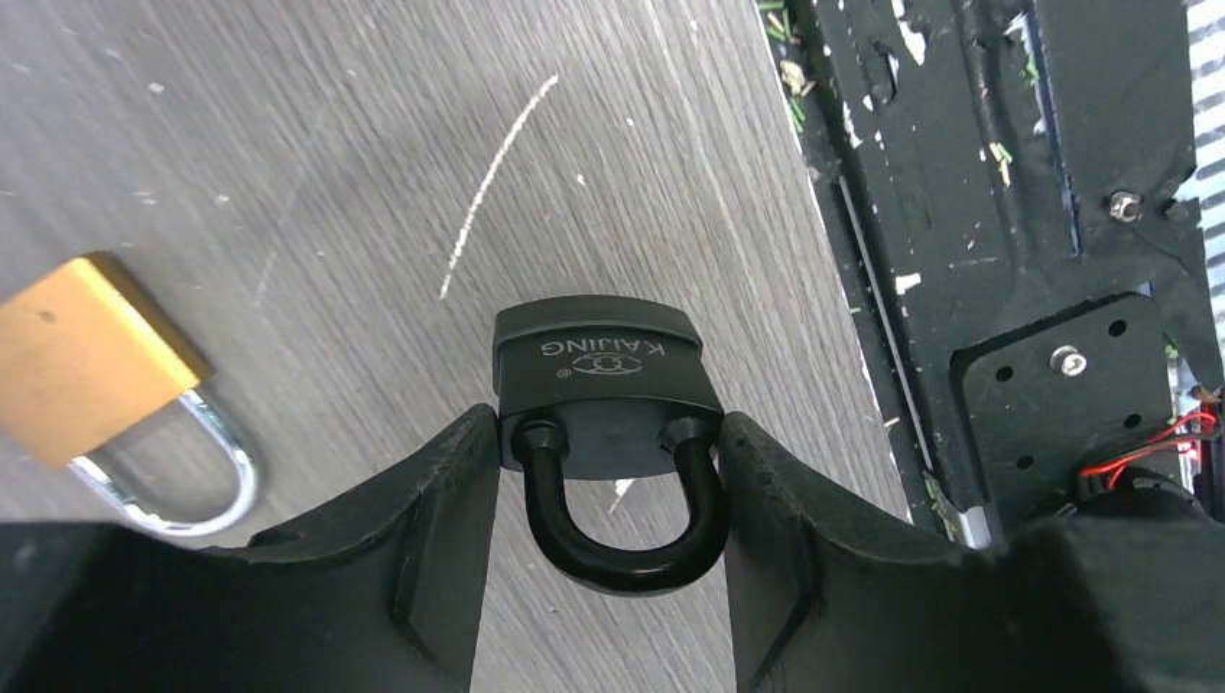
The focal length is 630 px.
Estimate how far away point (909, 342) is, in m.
0.222
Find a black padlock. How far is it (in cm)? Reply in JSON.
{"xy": [610, 412], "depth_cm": 13.6}
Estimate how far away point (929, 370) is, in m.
0.226
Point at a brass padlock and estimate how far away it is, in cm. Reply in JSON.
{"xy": [100, 361], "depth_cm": 19.7}
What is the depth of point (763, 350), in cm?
22.2
